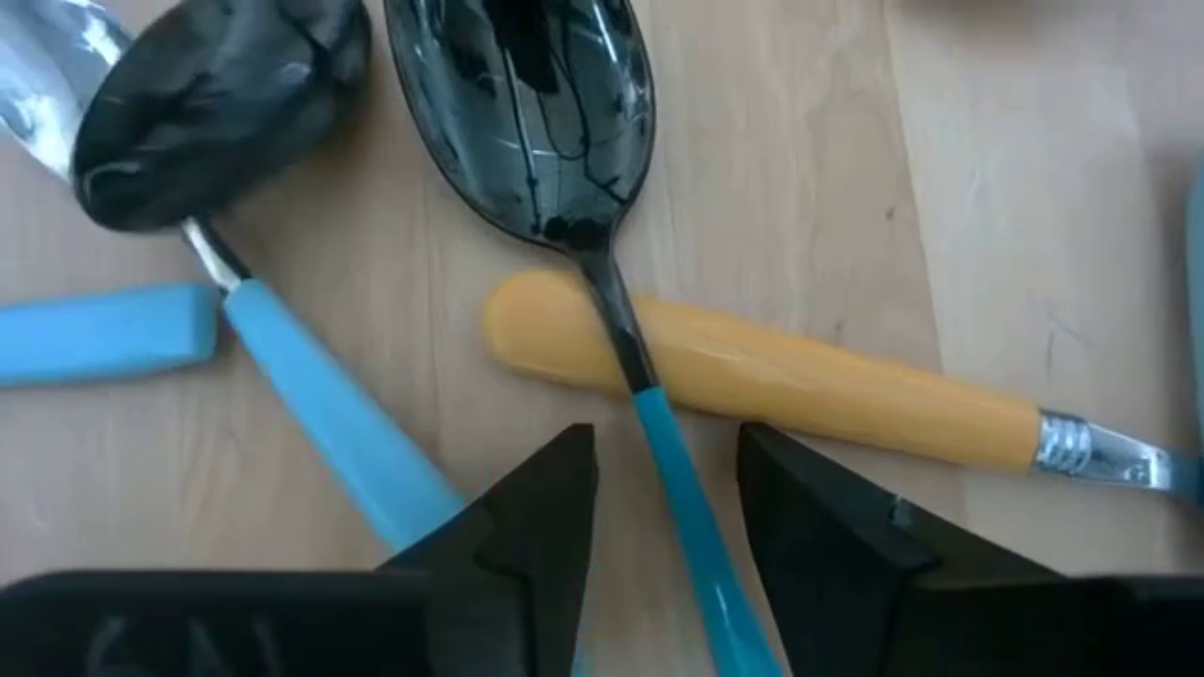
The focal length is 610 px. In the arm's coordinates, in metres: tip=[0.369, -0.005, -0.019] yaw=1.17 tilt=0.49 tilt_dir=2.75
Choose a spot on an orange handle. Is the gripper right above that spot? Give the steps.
Orange handle: at (742, 369)
Where the gripper would land: (663, 444)
Error right in the image ≈ 0.010 m
Error up in the image ≈ 0.012 m
Image right, in the arm's axes = (cos(yaw), sin(yaw)) = (cos(1.17), sin(1.17)) = (0.390, 0.921)
Image up, in the arm's axes = (-sin(yaw), cos(yaw)) = (-0.921, 0.390)
Move = error right × image right + error up × image up = 0.010 × (0.390, 0.921) + 0.012 × (-0.921, 0.390) = (-0.007, 0.014) m
Target = tip + move = (0.369, -0.005) + (-0.007, 0.014) = (0.362, 0.009) m
Length of the move = √((-0.007)² + 0.014²) = 0.016 m
Lined up (within 0.02 m)? 0.016 < 0.02, so yes
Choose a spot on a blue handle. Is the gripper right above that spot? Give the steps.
Blue handle: at (132, 331)
Where the gripper would land: (663, 444)
Error right in the image ≈ -0.082 m
Error up in the image ≈ 0.016 m
Image right, in the arm's axes = (cos(yaw), sin(yaw)) = (cos(1.17), sin(1.17)) = (0.390, 0.921)
Image up, in the arm's axes = (-sin(yaw), cos(yaw)) = (-0.921, 0.390)
Move = error right × image right + error up × image up = -0.082 × (0.390, 0.921) + 0.016 × (-0.921, 0.390) = (-0.047, -0.069) m
Target = tip + move = (0.369, -0.005) + (-0.047, -0.069) = (0.322, -0.074) m
Length of the move = √((-0.047)² + (-0.069)²) = 0.083 m
Lined up (within 0.02 m)? 0.083 ≥ 0.02, so no
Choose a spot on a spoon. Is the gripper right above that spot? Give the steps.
Spoon: at (523, 72)
Where the gripper would land: (663, 444)
Error right in the image ≈ -0.024 m
Error up in the image ≈ 0.058 m
Image right, in the arm's axes = (cos(yaw), sin(yaw)) = (cos(1.17), sin(1.17)) = (0.390, 0.921)
Image up, in the arm's axes = (-sin(yaw), cos(yaw)) = (-0.921, 0.390)
Move = error right × image right + error up × image up = -0.024 × (0.390, 0.921) + 0.058 × (-0.921, 0.390) = (-0.063, 0.001) m
Target = tip + move = (0.369, -0.005) + (-0.063, 0.001) = (0.306, -0.004) m
Length of the move = √((-0.063)² + 0.001²) = 0.063 m
Lined up (within 0.02 m)? 0.063 ≥ 0.02, so no
